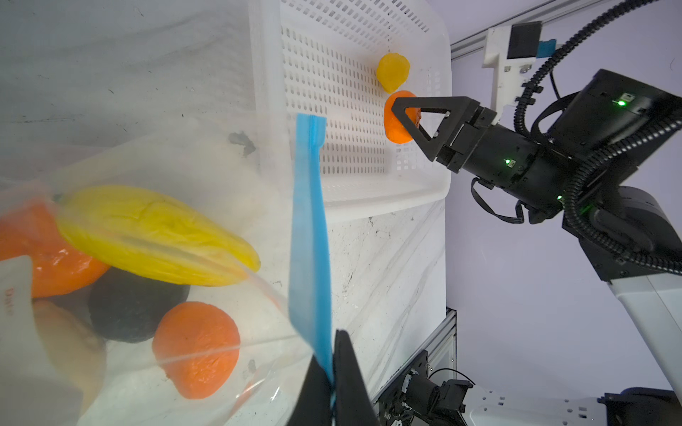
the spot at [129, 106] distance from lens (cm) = 20.1
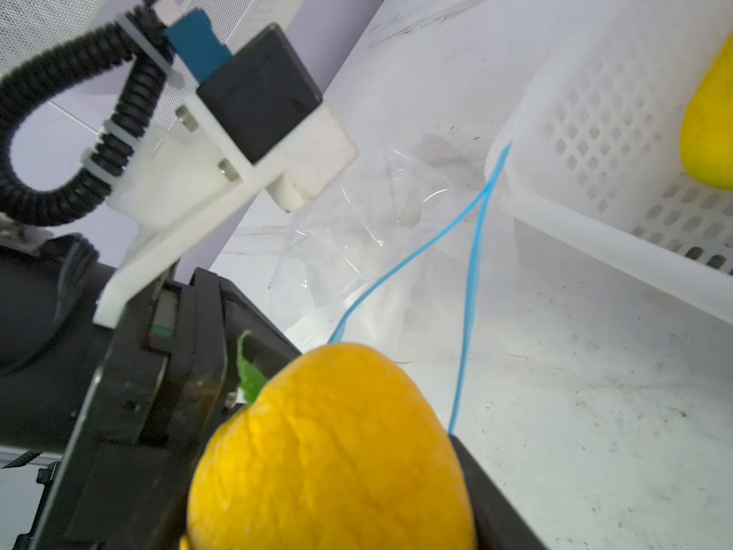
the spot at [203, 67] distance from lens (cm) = 9.5
